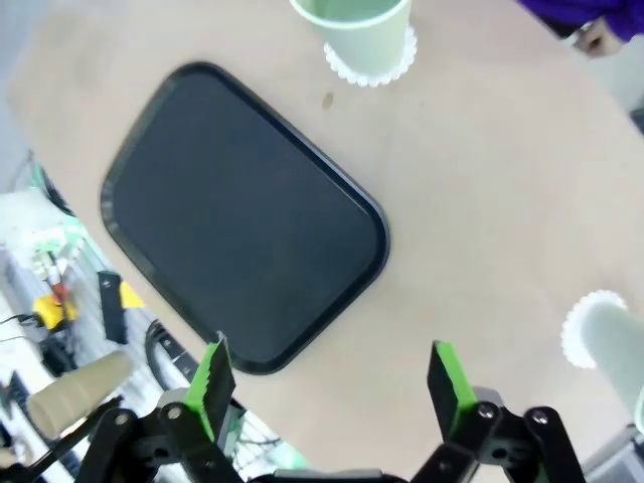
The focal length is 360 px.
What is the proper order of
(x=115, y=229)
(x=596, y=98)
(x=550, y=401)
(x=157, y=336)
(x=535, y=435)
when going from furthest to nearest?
1. (x=157, y=336)
2. (x=115, y=229)
3. (x=550, y=401)
4. (x=596, y=98)
5. (x=535, y=435)

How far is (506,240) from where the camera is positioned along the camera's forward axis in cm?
34.7

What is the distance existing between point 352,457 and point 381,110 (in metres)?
0.43

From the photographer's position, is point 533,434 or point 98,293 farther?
point 98,293

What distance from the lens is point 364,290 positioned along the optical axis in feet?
1.24

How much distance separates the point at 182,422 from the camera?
0.09 m

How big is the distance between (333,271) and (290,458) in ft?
1.47

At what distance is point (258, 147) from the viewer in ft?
1.25

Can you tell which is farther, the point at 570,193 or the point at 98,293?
the point at 98,293

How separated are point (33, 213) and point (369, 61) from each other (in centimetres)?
67.6

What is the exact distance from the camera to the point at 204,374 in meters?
0.12

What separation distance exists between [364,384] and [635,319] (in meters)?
0.31

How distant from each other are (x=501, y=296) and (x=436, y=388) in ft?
0.91

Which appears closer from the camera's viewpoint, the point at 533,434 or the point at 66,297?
the point at 533,434

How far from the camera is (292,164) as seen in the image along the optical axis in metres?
0.38

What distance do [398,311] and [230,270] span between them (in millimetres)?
196

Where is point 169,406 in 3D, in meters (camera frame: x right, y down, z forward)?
(-0.047, 0.046, 0.097)

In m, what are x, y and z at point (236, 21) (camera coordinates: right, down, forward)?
(-0.103, -0.272, 0.361)

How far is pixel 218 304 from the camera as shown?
1.405ft

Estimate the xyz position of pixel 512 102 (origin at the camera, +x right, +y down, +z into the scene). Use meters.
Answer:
(0.193, -0.155, 0.318)

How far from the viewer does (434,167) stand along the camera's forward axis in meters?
0.35

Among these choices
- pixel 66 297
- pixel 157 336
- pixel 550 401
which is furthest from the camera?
pixel 66 297

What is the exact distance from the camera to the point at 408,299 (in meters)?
0.38
